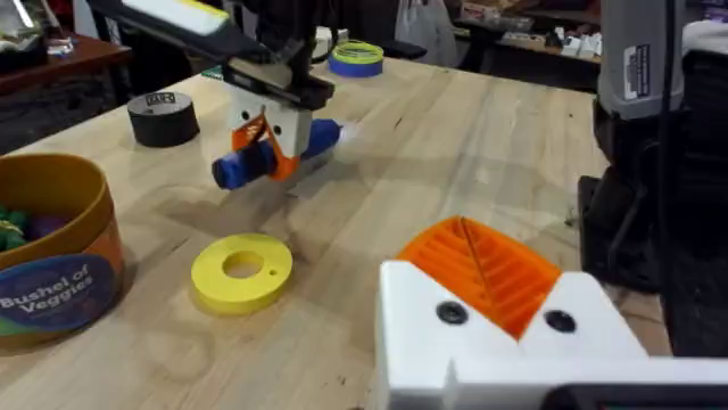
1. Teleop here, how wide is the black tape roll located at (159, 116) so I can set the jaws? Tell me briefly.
In reality, the black tape roll located at (159, 116) is 0.081 m wide.
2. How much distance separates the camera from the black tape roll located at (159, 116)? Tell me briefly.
From the lens, the black tape roll located at (159, 116) is about 0.550 m away.
